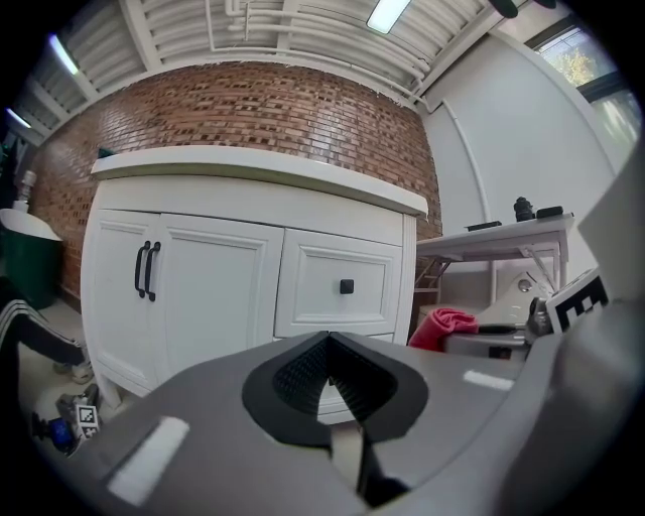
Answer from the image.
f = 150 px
Of the spot at (355, 235) and the spot at (411, 374), the one farther from the camera is the spot at (355, 235).
Of the spot at (219, 189) and the spot at (374, 309), the one farther from the camera is the spot at (374, 309).
Of the spot at (200, 265) and the spot at (422, 230), the one farther from the camera is the spot at (422, 230).
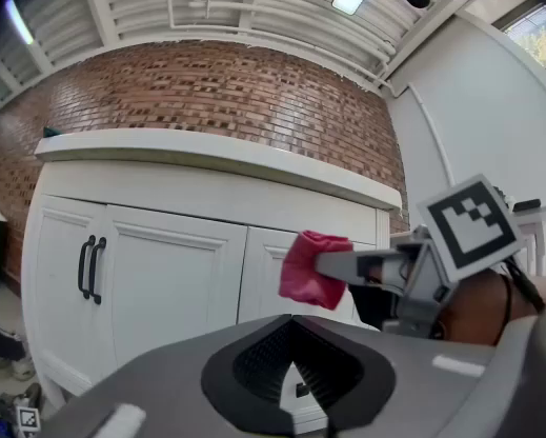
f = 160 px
Of the cloth at (311, 271) and the cabinet at (170, 275), the one farther from the camera is the cabinet.
Of the spot at (261, 102) and the spot at (141, 294), the one farther from the camera is the spot at (261, 102).
